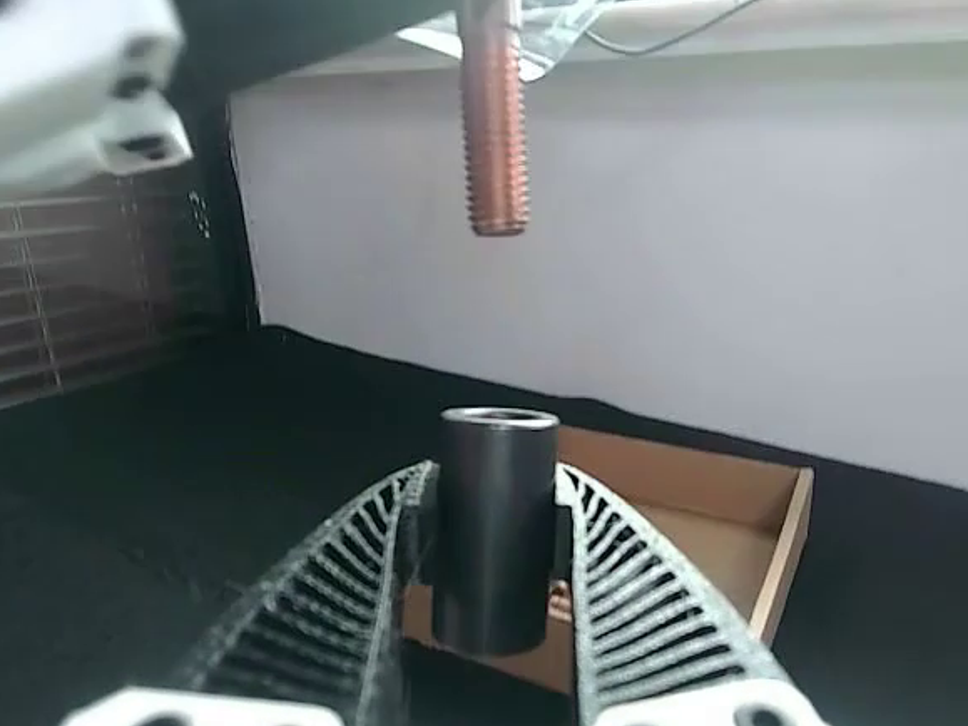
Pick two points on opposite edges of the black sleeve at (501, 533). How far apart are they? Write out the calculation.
Physical size ≈ 2.0 cm
Endpoints: (438, 529), (555, 537)
Size in the image = √((555 − 438)² + (537 − 529)²) = 117 px
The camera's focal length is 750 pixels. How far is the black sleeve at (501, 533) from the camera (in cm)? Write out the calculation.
Depth = focal length × physical size ÷ size in the image = 750 × 2.0 ÷ 117 = 12.8 cm
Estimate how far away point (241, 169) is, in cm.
75.5
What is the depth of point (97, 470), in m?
0.493
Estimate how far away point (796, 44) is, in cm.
41.4
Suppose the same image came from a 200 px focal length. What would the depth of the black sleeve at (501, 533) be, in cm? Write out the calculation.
Depth = focal length × physical size ÷ size in the image = 200 × 2.0 ÷ 117 = 3.4 cm
